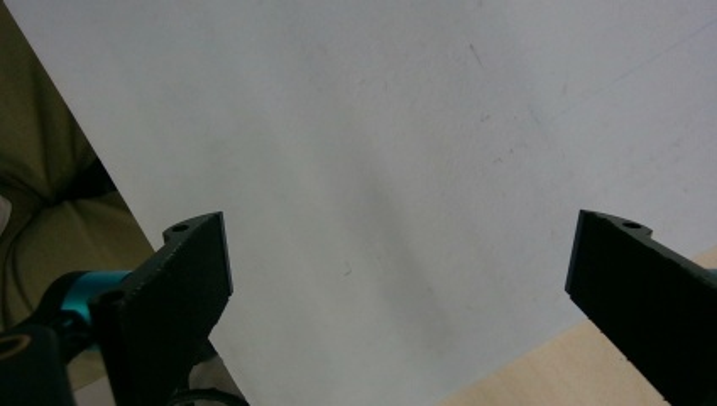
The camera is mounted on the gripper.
Question: What's the camera's distance to the spot at pixel x=273, y=241? Use a full sentence.
Answer: The distance from the camera to the spot at pixel x=273, y=241 is 23cm.

Question: what is distance of the spot at pixel x=166, y=317 to the camera
Use a full sentence.
Answer: The range from the camera to the spot at pixel x=166, y=317 is 7cm.

Question: What's the z-distance of the spot at pixel x=410, y=170 from the camera? Use a full sentence.
Answer: The camera is separated from the spot at pixel x=410, y=170 by 23cm.

Question: Report the depth value at the spot at pixel x=673, y=105. Use a full sentence.
Answer: The range from the camera to the spot at pixel x=673, y=105 is 22cm.

